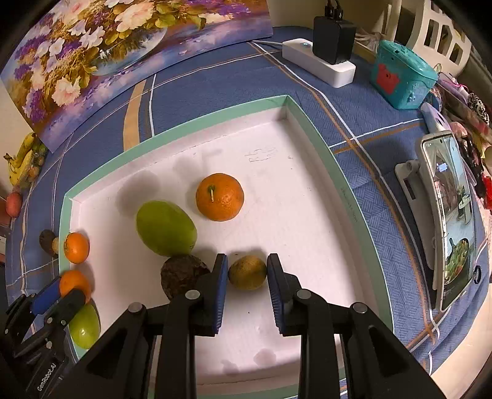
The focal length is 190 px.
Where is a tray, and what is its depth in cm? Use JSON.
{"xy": [311, 144], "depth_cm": 14.6}
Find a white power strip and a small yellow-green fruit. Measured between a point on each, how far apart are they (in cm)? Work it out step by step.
White power strip: pixel (320, 61), depth ≈ 17.5 cm
Small yellow-green fruit: pixel (247, 272), depth ≈ 11.4 cm
Gap in the image plane ≈ 25.4 cm
Depth gap = 17.5 - 11.4 = 6.1 cm
Distance = √(gap in the image plane² + depth gap²) = √(25.4² + 6.1²) = 26.1 cm
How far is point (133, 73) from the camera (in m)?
0.242
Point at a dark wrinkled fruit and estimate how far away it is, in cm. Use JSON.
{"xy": [181, 275], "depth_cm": 10.8}
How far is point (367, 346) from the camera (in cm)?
4.2
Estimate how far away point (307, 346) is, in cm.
4.8
